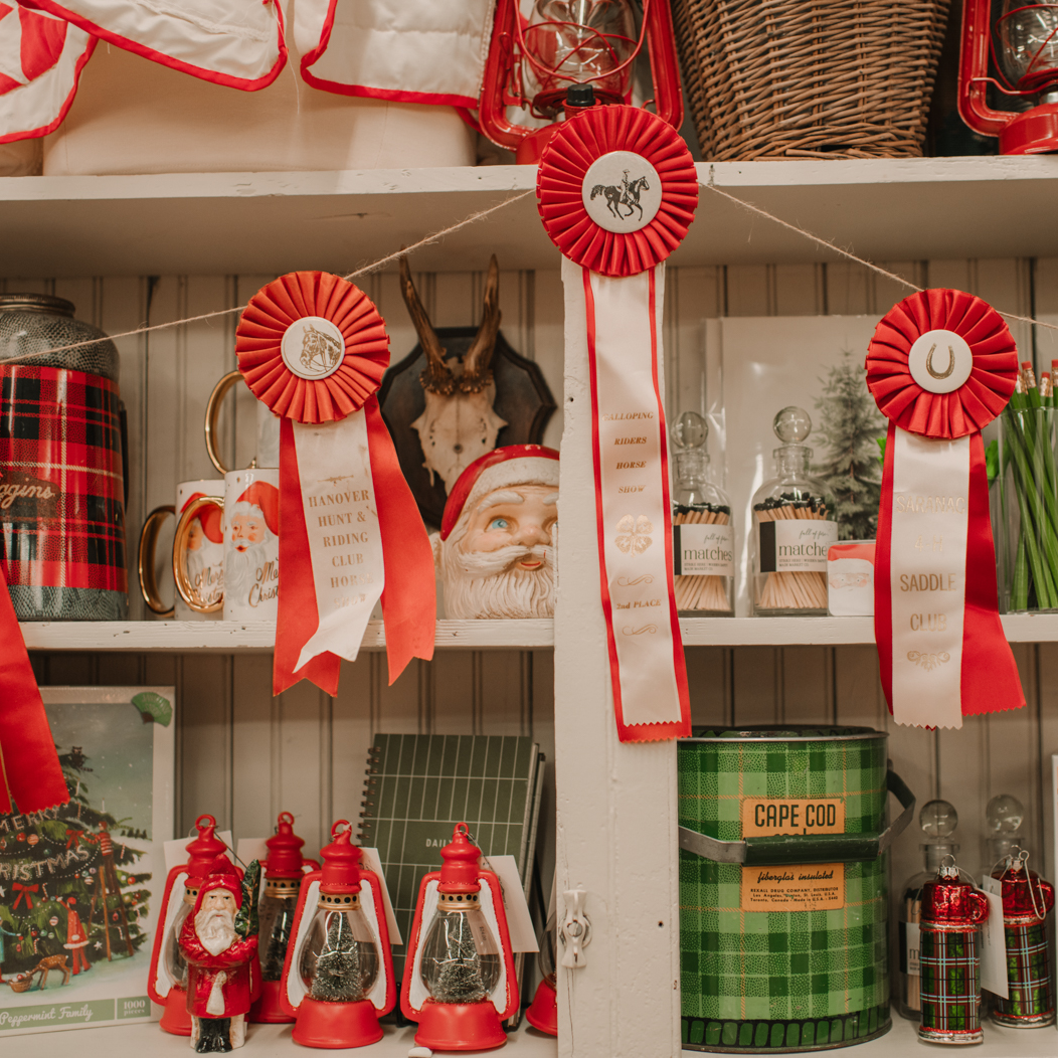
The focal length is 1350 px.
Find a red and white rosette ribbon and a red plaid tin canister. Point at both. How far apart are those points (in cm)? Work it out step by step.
Red and white rosette ribbon: pixel (625, 352), depth ≈ 87.8 cm
Red plaid tin canister: pixel (49, 456), depth ≈ 95.1 cm
Difference in the image plane ≈ 40.9 cm
Depth difference = 95.1 - 87.8 = 7.3 cm
Total distance = √(difference in the image plane² + depth difference²) = √(40.9² + 7.3²) = 41.5 cm
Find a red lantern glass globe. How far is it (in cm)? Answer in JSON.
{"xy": [460, 955], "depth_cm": 90.2}
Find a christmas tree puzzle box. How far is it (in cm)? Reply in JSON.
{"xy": [33, 886], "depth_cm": 96.8}
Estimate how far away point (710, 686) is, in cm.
108.1
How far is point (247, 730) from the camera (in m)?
1.091
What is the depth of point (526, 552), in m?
0.933
